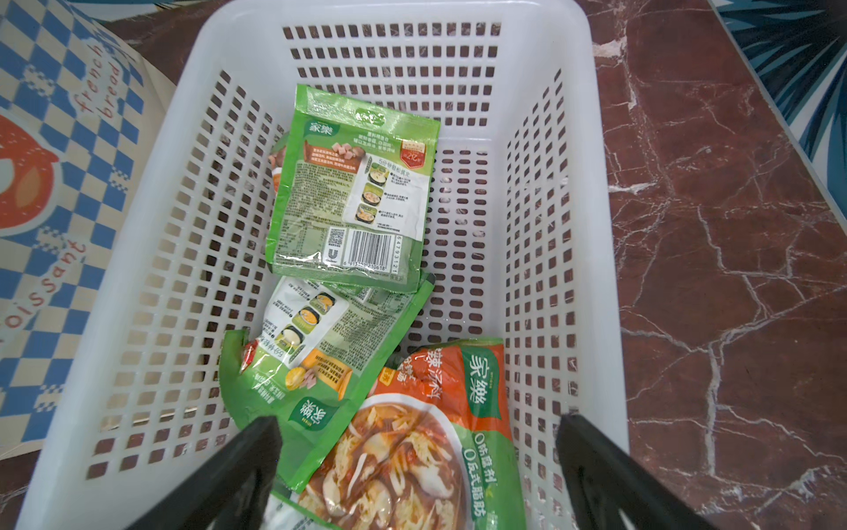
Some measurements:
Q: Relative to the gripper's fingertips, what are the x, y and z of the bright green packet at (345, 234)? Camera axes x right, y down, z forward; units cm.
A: (-5.9, -7.1, 14.9)
